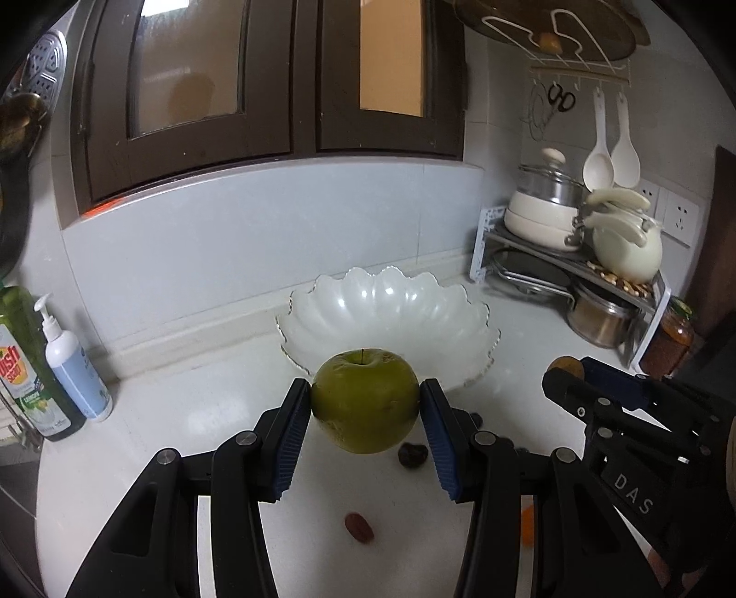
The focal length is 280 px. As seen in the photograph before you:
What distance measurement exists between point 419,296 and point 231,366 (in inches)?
12.32

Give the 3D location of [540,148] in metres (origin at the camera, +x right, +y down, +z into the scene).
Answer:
(0.380, -0.356, 0.451)

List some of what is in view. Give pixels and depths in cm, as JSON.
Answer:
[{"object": "green apple", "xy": [365, 400], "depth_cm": 10.2}, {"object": "white counter", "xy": [160, 414], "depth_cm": 28.2}]

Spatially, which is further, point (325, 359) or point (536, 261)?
point (536, 261)

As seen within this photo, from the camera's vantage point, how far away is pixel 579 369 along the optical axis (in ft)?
0.44

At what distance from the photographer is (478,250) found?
539mm

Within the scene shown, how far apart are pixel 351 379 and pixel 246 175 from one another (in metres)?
0.34

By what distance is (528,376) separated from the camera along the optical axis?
14.04 inches

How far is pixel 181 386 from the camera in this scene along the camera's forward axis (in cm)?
32.8

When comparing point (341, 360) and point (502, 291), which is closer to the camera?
point (341, 360)

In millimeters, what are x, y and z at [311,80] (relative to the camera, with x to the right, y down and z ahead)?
(-88, -376, 339)

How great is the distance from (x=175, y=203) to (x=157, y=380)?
0.25 metres

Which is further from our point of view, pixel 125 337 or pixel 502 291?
pixel 502 291

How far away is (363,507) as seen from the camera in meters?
0.22

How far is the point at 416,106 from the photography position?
1.557 ft

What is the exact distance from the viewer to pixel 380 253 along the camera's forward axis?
0.50m

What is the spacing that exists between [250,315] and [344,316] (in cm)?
14.8

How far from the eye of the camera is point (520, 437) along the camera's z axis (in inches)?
10.76
